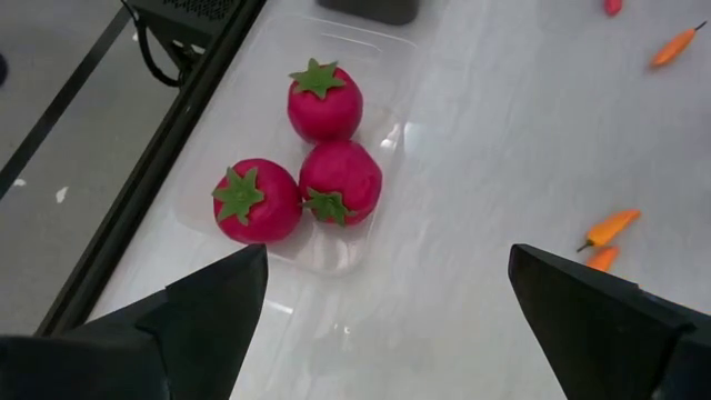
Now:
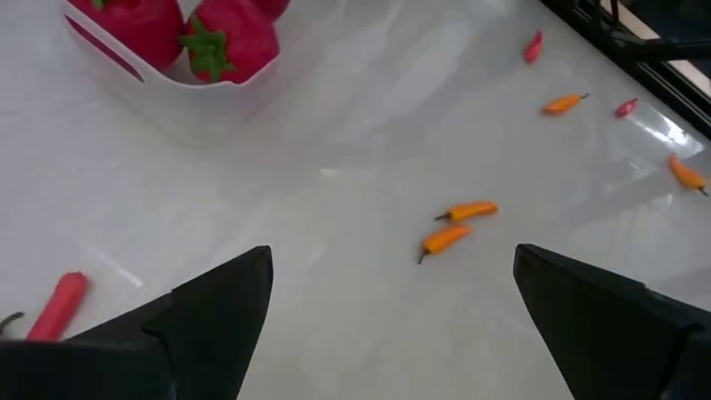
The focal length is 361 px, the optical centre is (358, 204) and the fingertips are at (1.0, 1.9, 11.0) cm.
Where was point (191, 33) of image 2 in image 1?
[310, 198]
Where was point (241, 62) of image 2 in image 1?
[359, 206]
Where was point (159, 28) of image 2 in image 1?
[286, 209]
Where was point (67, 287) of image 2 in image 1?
out of view
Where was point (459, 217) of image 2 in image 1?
[602, 242]
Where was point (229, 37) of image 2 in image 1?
[343, 193]
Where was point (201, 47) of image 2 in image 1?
[321, 205]
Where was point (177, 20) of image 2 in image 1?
[293, 191]
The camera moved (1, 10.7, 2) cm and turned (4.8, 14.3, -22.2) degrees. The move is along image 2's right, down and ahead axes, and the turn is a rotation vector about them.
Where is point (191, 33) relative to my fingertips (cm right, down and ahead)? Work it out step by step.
Same point in image 1: (310, 198)
Lens distortion: small
Corrected for the turn = (310, 198) rotated by (-4.8, -14.3, 22.2) degrees = (216, 191)
Shift in y = 191 − 33 = 158 px
Pixels from centre = 191 − 204 = -13 px
Depth = (focal length × move down − pixels from centre × move ahead) ÷ shift = (361 × 10.7 − (-13) × 2) ÷ 158 = (3862.7 − (-26)) ÷ 158 = 3888.7 ÷ 158 = 24.6 cm
Right of the camera = (x − centre x) × depth ÷ focal length = (191 − 358) × 24.6 ÷ 361 = -11.4 cm
Down from the camera = (y − centre y) × depth ÷ focal length = (33 − 204) × 24.6 ÷ 361 = -11.7 cm
Offset = (right, down, depth) − fingertips = (-11.4, -11.7, 24.6) − (1.0, 1.9, 11.0) = (-12.4, -13.6, 13.6) cm
If I closed now, would that point be between the fingertips? no
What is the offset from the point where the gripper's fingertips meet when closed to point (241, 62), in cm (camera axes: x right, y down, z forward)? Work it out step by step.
Same point in image 1: (359, 206)
Lens distortion: small
Corrected for the turn = (359, 206) rotated by (-4.8, -14.3, 22.2) degrees = (262, 219)
Shift in y = 219 − 62 = 157 px
Pixels from centre = 219 − 204 = 15 px
Depth = (focal length × move down − pixels from centre × move ahead) ÷ shift = (361 × 10.7 − 15 × 2) ÷ 157 = (3862.7 − 30) ÷ 157 = 3832.7 ÷ 157 = 24.4 cm
Right of the camera = (x − centre x) × depth ÷ focal length = (241 − 358) × 24.4 ÷ 361 = -7.9 cm
Down from the camera = (y − centre y) × depth ÷ focal length = (62 − 204) × 24.4 ÷ 361 = -9.6 cm
Offset = (right, down, depth) − fingertips = (-7.9, -9.6, 24.4) − (1.0, 1.9, 11.0) = (-8.9, -11.5, 13.4) cm
If I closed now, would that point be between the fingertips? no
